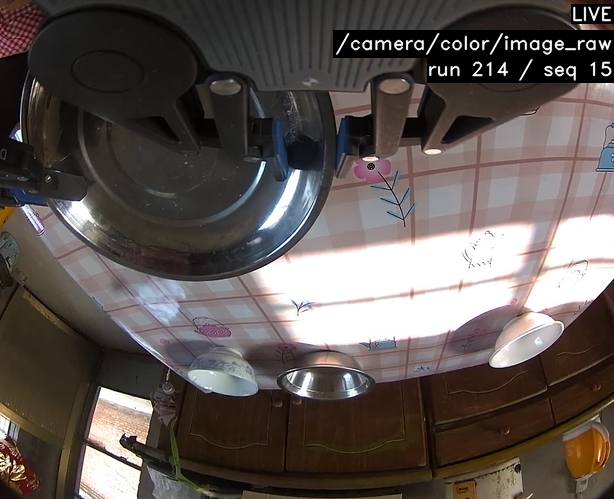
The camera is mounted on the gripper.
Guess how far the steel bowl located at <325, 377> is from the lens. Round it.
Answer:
50 cm
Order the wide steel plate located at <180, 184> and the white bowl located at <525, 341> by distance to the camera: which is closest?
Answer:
the wide steel plate
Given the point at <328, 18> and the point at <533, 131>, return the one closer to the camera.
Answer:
the point at <328, 18>
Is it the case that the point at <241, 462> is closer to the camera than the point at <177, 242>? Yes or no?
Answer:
no
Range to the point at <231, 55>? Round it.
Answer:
5 cm
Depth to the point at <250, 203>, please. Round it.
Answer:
19 cm
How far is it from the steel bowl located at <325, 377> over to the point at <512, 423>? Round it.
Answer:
58 cm
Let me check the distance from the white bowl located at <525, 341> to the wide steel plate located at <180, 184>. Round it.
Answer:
60 cm
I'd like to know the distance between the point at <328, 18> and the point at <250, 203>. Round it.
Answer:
16 cm
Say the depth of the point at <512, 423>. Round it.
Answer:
50 cm
